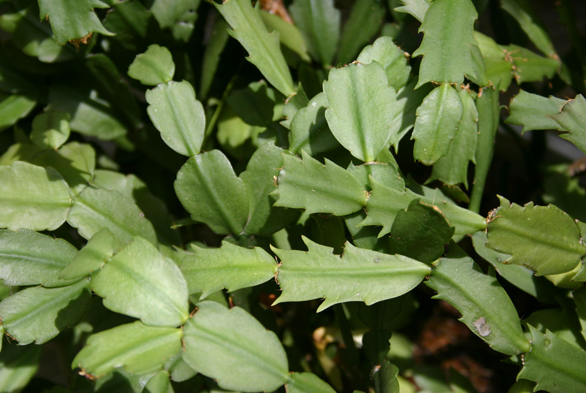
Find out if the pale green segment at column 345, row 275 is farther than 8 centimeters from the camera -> yes
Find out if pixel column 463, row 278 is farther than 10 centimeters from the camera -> yes
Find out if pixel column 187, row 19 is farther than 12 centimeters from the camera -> yes
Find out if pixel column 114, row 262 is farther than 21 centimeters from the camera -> no
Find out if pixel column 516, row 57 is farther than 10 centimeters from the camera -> yes
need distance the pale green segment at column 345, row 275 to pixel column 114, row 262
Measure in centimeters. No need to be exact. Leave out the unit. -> 7
